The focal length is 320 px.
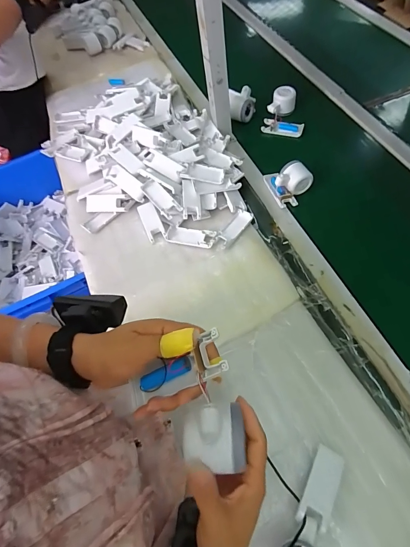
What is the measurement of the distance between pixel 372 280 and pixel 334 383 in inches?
15.62

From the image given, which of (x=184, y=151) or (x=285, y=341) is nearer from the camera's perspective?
(x=285, y=341)

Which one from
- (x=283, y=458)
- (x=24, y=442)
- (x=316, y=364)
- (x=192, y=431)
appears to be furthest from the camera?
(x=316, y=364)

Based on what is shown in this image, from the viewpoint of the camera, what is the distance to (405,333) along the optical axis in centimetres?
73.0

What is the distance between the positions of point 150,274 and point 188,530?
1.412 feet

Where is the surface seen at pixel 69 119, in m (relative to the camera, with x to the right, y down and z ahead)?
(-0.389, -0.444, 0.937)

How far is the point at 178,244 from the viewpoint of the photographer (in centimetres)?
67.6

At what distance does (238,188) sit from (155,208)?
186 millimetres

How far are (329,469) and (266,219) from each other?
0.458 m

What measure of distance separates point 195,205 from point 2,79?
0.684 metres

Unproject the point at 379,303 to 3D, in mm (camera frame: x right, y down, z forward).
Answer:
(437, 76, 781)

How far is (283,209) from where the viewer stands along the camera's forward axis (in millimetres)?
684

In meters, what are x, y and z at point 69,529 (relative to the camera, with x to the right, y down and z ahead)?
(-0.093, 0.177, 0.230)

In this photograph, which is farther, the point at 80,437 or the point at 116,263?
the point at 116,263

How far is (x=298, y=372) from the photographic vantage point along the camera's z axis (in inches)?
20.63

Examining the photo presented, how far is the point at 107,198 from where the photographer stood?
28.79 inches

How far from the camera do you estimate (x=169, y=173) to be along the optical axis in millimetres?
705

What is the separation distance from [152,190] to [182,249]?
14.7 cm

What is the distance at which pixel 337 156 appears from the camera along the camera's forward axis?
0.772 metres

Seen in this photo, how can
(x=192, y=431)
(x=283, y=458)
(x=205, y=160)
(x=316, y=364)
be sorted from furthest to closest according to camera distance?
1. (x=205, y=160)
2. (x=316, y=364)
3. (x=283, y=458)
4. (x=192, y=431)

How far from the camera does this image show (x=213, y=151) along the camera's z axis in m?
0.739

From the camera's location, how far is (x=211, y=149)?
74.2 centimetres

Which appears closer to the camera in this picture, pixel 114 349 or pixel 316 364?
pixel 114 349
